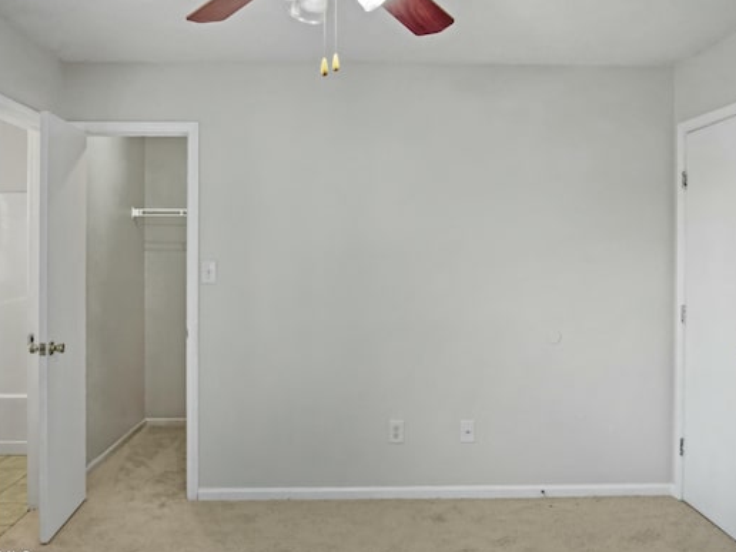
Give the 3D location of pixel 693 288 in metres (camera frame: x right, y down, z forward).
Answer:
(1.77, 0.07, 3.23)

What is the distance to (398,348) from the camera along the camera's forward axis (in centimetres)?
336

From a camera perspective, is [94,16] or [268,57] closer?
[94,16]

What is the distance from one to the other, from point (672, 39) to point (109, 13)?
269 centimetres

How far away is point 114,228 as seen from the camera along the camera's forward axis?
4.20 metres

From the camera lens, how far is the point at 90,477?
3598 mm

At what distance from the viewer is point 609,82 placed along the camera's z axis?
3393 millimetres

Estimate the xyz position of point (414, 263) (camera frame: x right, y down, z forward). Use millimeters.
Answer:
(262, -73, 3357)

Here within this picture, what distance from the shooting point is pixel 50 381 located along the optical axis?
2.77 metres

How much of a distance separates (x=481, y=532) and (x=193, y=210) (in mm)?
2280

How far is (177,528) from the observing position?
2919mm

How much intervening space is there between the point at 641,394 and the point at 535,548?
118 cm

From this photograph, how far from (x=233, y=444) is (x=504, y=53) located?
2610mm

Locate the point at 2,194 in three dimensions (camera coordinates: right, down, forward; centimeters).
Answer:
(-255, -57, 407)

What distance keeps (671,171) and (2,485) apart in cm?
433

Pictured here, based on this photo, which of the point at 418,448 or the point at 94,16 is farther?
the point at 418,448

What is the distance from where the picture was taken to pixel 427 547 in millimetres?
2762

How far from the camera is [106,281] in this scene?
13.3 feet

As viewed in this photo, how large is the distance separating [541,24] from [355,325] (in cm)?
179

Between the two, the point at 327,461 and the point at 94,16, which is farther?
the point at 327,461

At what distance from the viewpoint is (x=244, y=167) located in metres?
3.31
